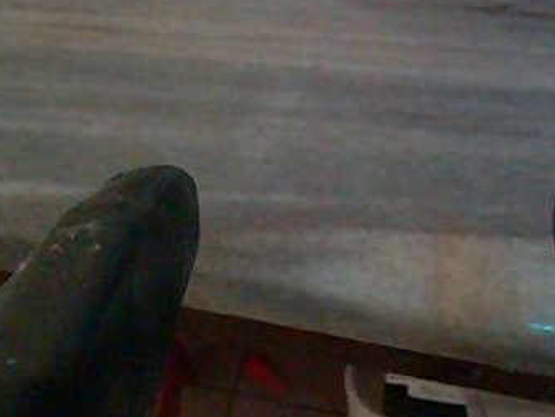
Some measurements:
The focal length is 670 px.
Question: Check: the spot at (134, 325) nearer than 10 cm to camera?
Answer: yes

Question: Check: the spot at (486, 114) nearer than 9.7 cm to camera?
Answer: no

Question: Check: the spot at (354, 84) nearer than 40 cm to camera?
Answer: yes

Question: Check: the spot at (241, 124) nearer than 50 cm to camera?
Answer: yes

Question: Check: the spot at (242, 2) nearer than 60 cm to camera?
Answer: yes

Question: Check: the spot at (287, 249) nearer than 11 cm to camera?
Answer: no

